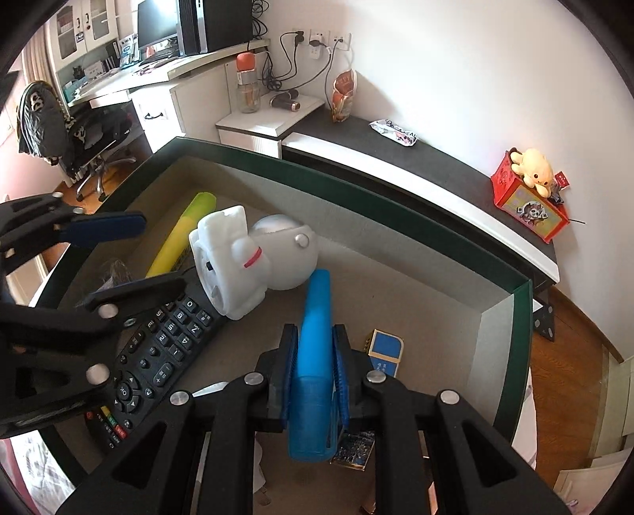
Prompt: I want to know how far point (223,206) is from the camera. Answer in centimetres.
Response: The depth is 18.0 centimetres.

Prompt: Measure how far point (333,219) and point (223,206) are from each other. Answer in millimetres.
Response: 90 millimetres

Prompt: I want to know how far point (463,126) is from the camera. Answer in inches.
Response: It's about 27.4 inches away.

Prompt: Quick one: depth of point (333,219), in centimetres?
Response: That's 15.4 centimetres.

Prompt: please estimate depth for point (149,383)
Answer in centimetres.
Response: That's 10.5 centimetres.

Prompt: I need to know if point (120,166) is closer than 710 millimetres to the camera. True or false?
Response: False

